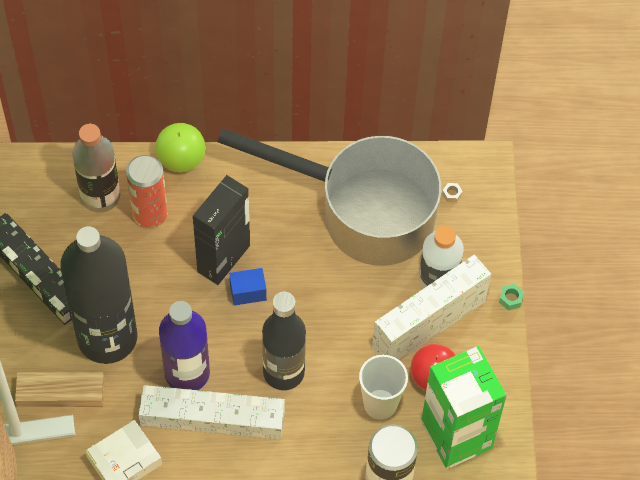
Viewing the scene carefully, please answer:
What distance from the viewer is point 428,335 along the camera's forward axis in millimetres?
2765

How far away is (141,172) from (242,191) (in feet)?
0.53

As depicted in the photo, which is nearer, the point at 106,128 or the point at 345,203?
the point at 345,203

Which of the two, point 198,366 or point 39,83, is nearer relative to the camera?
point 198,366

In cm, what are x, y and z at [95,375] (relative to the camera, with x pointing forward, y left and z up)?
(272.6, 31.9, -19.3)

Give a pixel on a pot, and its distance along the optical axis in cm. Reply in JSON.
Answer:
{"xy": [368, 194], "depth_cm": 289.1}

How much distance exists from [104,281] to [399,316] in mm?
429

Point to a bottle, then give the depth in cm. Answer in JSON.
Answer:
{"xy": [440, 255], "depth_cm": 273.0}

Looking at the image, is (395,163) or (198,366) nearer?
(198,366)

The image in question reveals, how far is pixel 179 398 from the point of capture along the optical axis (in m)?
2.69

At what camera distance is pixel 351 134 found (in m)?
3.42

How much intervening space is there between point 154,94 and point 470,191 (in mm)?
663

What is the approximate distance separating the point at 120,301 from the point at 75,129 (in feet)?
2.74

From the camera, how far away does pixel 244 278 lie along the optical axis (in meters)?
2.78

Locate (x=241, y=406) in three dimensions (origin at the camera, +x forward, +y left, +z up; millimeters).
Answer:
(2688, 110, -233)

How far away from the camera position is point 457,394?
8.316ft

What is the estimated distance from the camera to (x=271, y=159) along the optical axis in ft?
9.19

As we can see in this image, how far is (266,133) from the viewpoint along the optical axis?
3.41 metres

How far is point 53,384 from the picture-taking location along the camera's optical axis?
271.8cm
